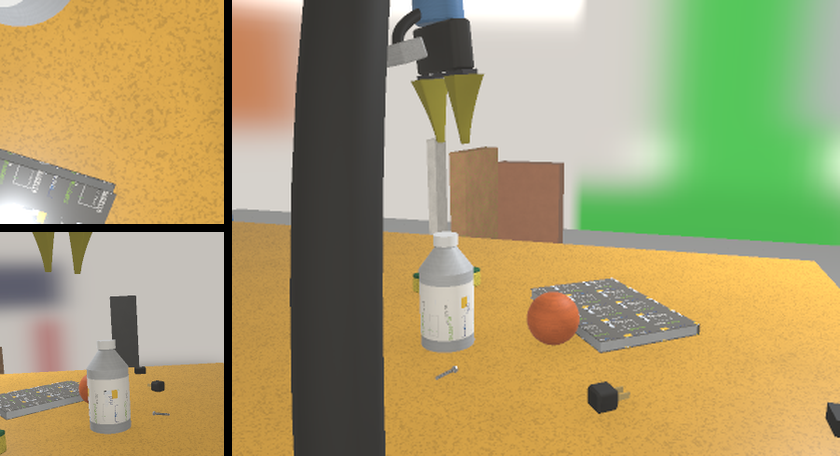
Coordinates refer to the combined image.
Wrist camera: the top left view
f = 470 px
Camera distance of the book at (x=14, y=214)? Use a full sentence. The camera is separated from the book at (x=14, y=214) by 0.391 m.
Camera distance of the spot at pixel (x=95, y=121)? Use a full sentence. The camera is separated from the spot at pixel (x=95, y=121) by 0.376 m.
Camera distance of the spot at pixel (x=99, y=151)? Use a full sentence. The camera is separated from the spot at pixel (x=99, y=151) by 0.387 m.
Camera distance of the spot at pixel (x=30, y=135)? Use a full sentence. The camera is separated from the spot at pixel (x=30, y=135) by 0.379 m.
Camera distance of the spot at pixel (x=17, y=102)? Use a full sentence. The camera is separated from the spot at pixel (x=17, y=102) by 0.367 m.
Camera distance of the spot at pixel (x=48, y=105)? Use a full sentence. The camera is separated from the spot at pixel (x=48, y=105) by 0.369 m.
